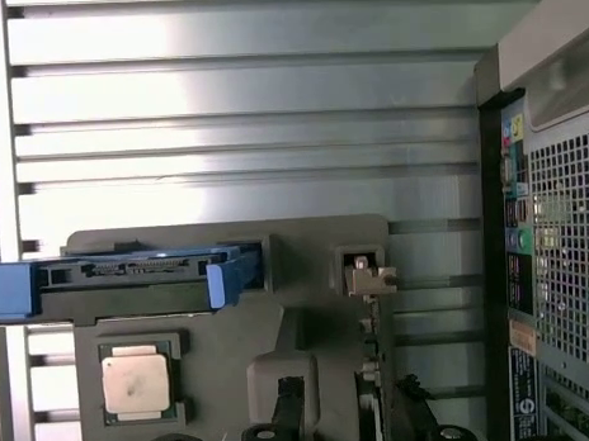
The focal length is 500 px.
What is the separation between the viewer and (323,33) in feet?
1.149

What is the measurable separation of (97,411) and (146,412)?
0.122 feet

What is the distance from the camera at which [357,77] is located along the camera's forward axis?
0.349m

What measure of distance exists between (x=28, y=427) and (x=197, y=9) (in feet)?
1.033

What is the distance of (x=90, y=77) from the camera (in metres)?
0.358

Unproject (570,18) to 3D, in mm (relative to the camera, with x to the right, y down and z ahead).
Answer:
(119, -87, 209)

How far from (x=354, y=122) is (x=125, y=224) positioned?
0.175m

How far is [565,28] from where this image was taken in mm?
213

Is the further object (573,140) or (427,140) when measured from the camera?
(427,140)

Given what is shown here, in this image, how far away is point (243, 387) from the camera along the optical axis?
0.341 meters

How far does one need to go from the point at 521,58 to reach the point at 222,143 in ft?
0.643

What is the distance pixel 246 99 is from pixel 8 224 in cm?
18.7

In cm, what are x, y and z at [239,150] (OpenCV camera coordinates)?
(-3.8, -4.9, 35.2)

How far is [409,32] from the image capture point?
0.347 metres

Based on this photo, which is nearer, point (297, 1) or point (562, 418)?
point (562, 418)

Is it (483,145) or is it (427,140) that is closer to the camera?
(483,145)

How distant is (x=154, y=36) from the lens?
35.6cm

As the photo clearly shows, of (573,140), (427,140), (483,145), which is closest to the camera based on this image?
(573,140)

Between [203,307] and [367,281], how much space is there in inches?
2.89

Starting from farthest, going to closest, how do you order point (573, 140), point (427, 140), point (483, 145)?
point (427, 140) → point (483, 145) → point (573, 140)

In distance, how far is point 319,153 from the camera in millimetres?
350

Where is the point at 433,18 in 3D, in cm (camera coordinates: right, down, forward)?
(9.7, -14.1, 34.6)

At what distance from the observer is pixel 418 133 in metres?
0.347
